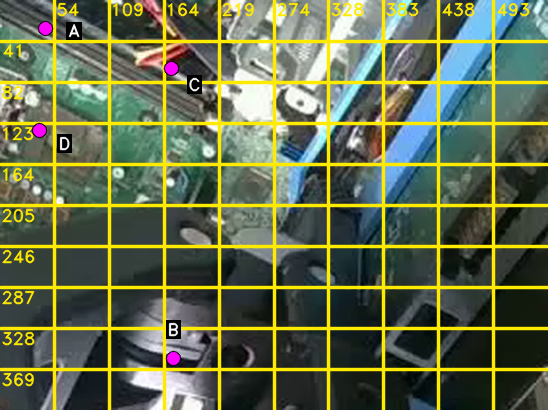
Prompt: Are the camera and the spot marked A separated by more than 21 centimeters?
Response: Yes

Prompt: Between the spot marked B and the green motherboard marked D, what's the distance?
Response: Roughly 39.1 centimeters

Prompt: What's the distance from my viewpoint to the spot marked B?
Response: Roughly 10.7 centimeters

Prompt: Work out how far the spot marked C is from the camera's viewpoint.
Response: Roughly 43.6 centimeters

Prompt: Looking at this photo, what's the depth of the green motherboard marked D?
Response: Roughly 47.3 centimeters

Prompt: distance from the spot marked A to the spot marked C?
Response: Roughly 6.9 centimeters

